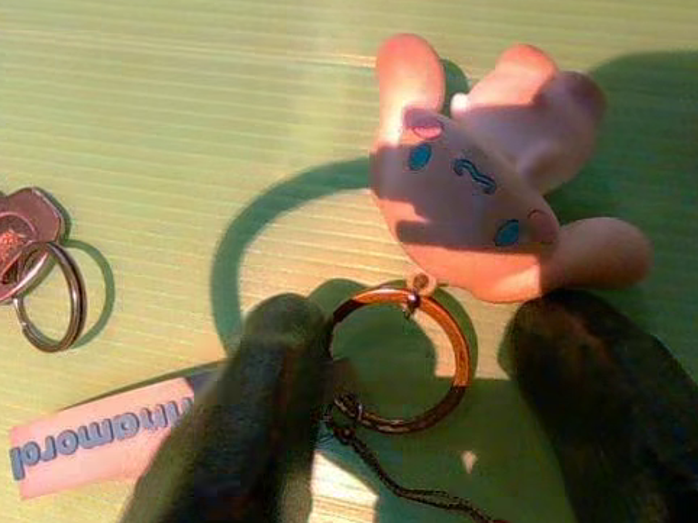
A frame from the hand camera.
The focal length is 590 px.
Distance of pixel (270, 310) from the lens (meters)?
Roughly 0.106 m.
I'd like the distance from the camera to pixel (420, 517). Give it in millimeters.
Roughly 101 mm.
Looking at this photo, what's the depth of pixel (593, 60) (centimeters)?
Roughly 10.4 cm.
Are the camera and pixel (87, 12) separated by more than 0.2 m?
No.
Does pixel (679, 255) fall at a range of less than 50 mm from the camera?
No.
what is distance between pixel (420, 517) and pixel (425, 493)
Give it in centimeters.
Roughly 0.5 cm.
